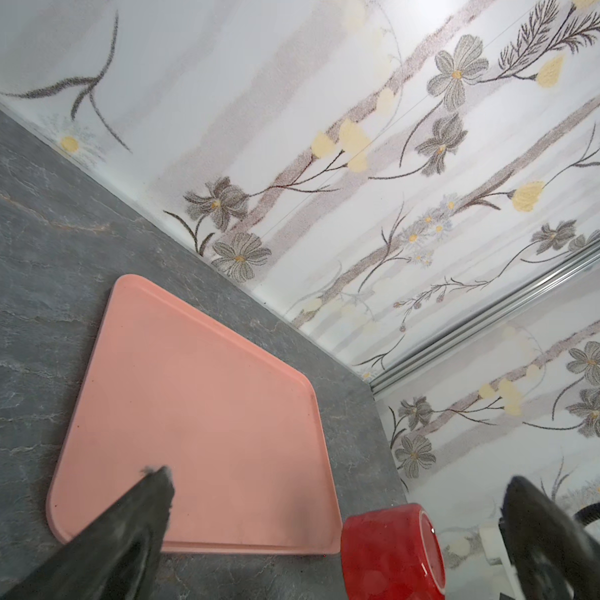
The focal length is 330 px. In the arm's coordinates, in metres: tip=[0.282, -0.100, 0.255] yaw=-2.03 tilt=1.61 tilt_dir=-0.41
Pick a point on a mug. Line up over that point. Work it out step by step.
Mug: pixel (385, 553)
Spot straight below the gripper: left of the picture
Error right in the picture ≈ 0.242 m
Error up in the picture ≈ 0.143 m
Picture right, in the arm's axes = (cos(yaw), sin(yaw)) = (cos(-2.03), sin(-2.03)) = (-0.443, -0.896)
Picture up, in the arm's axes = (-sin(yaw), cos(yaw)) = (0.896, -0.443)
Move = error right × picture right + error up × picture up = 0.242 × (-0.443, -0.896) + 0.143 × (0.896, -0.443) = (0.021, -0.280) m
Goal = tip + move = (0.282, -0.100) + (0.021, -0.280) = (0.303, -0.380) m
Distance to move = √(0.021² + (-0.280)²) = 0.281 m
Lined up already (within 0.02 m)? 0.281 ≥ 0.02, so no
